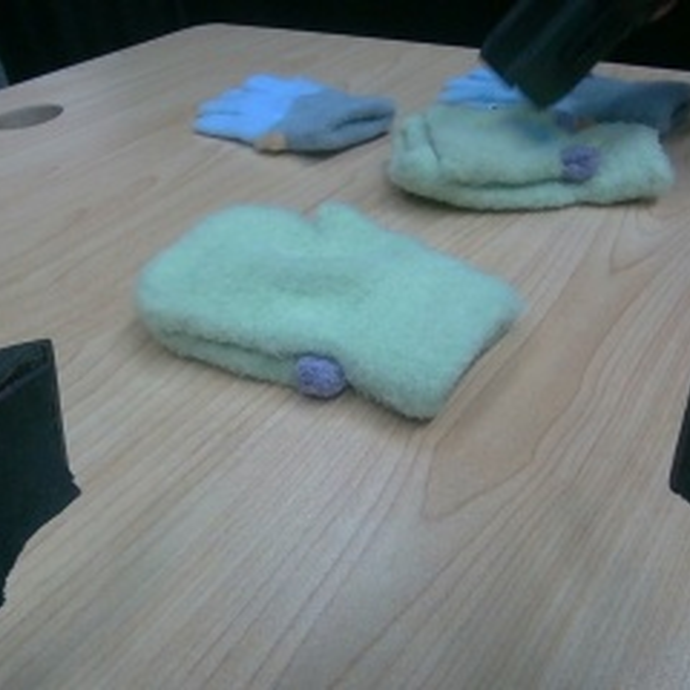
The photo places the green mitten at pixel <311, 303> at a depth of 19.3 centimetres.
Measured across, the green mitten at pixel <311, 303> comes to 10.7 centimetres.
